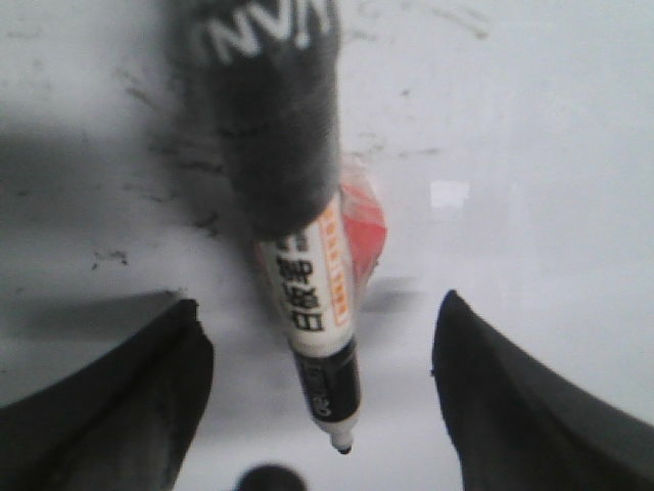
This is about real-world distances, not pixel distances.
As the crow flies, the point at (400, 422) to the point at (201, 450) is 8.0 centimetres.
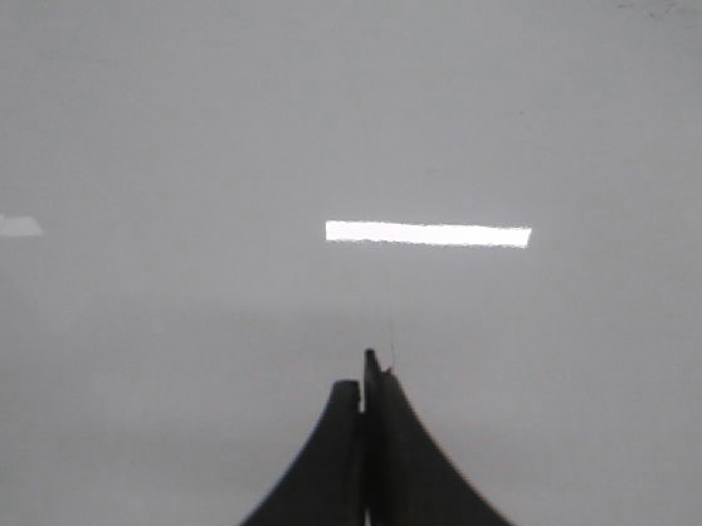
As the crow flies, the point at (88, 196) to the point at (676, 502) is 33.6 centimetres.
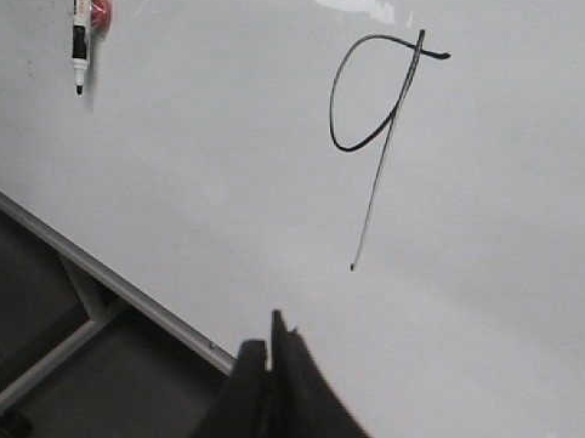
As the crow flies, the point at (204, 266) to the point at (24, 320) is 87.1 centimetres.
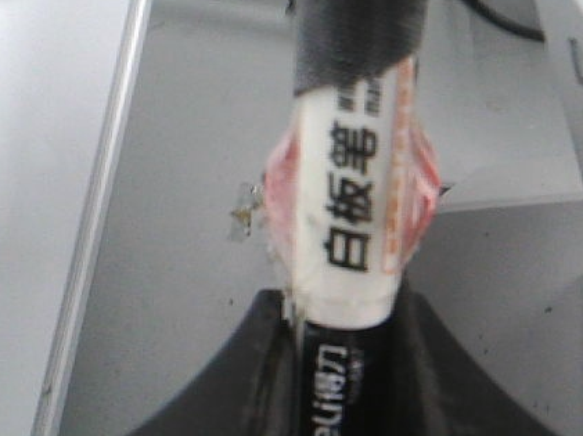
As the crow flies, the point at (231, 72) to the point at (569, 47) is 81.5 centimetres.
